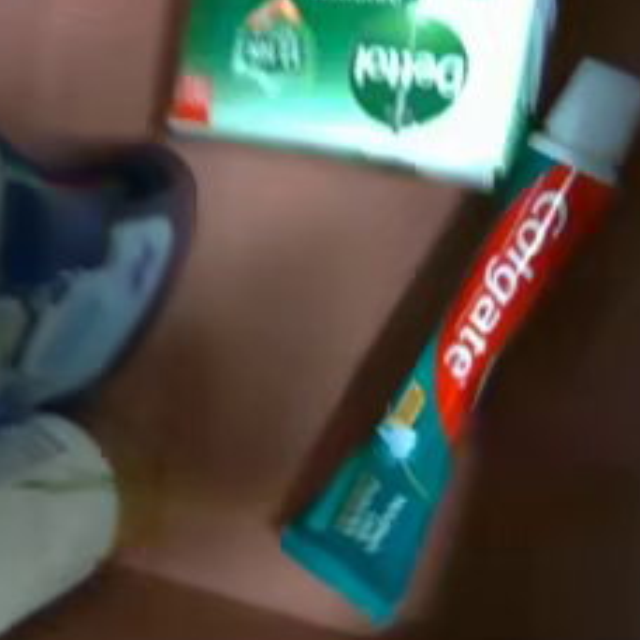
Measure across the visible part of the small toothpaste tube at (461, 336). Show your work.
Actual span: about 13.9 cm
Edge pixels: (331, 586), (603, 66)
Apparent span = sqrt((603 - 331)^2 + (586 - 66)^2) = 587 px
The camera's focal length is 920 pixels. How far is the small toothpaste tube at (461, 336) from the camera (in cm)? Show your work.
Distance = focal length * actual span / apparent span = 920 * 13.9 / 587 = 21.8 cm
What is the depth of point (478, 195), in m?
0.231
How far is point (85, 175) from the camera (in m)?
0.228
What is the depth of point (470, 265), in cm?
22.4
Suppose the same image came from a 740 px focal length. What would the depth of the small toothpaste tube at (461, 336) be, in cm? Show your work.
Distance = focal length * actual span / apparent span = 740 * 13.9 / 587 = 17.5 cm
